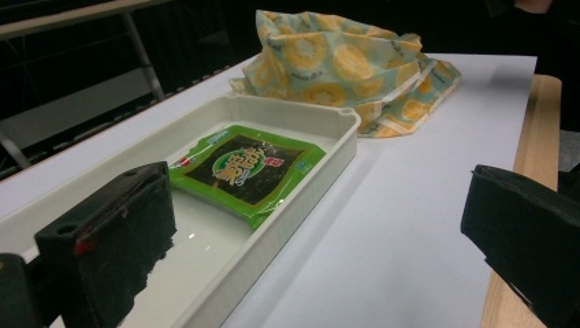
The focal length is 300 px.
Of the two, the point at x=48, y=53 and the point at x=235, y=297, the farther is the point at x=48, y=53.
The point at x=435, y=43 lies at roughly 740 millimetres from the camera.
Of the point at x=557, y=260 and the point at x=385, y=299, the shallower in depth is the point at x=557, y=260.
